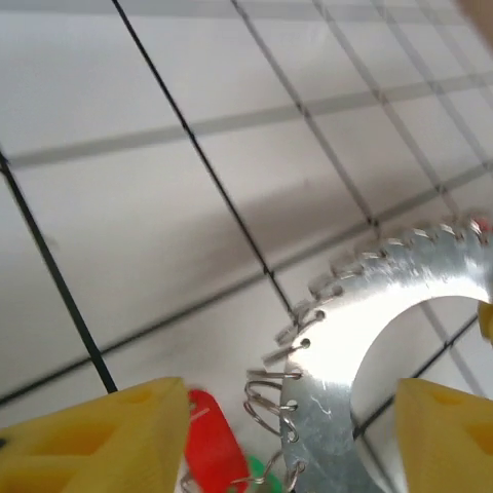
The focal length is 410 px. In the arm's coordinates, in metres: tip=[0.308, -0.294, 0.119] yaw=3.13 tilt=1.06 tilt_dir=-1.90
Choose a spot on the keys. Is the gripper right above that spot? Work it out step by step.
Keys: at (211, 452)
Spot straight below the gripper: (170, 434)
Offset right in the picture ~ 0.018 m
Offset up in the picture ~ -0.007 m
Picture right, in the arm's axes = (cos(yaw), sin(yaw)) = (cos(3.13), sin(3.13)) = (-1.000, 0.012)
Picture up, in the arm's axes = (-sin(yaw), cos(yaw)) = (-0.012, -1.000)
Move = offset right * picture right + offset up * picture up = 0.018 * (-1.000, 0.012) + (-0.007) * (-0.012, -1.000) = (-0.018, 0.007) m
Target = tip + move = (0.308, -0.294) + (-0.018, 0.007) = (0.290, -0.287) m
Distance to move = sqrt((-0.018)**2 + 0.007**2) = 0.019 m
Lined up (within 0.02 m)? 0.019 < 0.02, so yes
